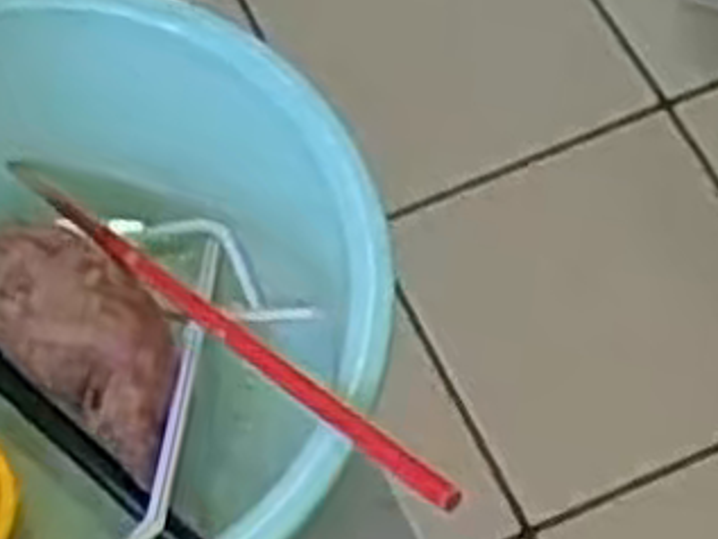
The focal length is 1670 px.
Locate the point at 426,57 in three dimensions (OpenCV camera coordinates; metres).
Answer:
(0.067, -0.210, 1.657)

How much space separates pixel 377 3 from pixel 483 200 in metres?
0.235

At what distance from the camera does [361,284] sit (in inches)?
20.85

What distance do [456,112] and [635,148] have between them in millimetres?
183

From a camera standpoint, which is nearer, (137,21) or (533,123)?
(137,21)

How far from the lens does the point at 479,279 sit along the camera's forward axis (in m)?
1.529

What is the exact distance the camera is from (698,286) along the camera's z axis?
155.0 centimetres

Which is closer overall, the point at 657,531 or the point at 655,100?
the point at 657,531

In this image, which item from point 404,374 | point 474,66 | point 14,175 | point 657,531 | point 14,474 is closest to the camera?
point 14,474

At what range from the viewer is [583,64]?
5.360 ft

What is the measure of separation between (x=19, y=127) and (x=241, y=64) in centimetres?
9.7

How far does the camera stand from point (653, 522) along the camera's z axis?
1340mm

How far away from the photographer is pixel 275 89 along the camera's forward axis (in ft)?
1.788

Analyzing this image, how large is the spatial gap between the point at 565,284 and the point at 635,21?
273 mm

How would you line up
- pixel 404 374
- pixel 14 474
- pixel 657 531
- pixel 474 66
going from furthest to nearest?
pixel 474 66, pixel 404 374, pixel 657 531, pixel 14 474

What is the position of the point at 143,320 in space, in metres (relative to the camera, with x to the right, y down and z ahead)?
(-0.070, 0.017, 0.542)

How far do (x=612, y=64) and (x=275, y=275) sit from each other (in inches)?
43.22

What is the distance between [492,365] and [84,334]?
990 millimetres

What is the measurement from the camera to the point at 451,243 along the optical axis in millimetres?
1551

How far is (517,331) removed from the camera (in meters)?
1.518

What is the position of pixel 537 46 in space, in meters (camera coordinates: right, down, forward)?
(0.175, -0.218, 1.639)

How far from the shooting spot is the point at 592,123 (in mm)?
1643

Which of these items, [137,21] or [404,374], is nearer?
[137,21]
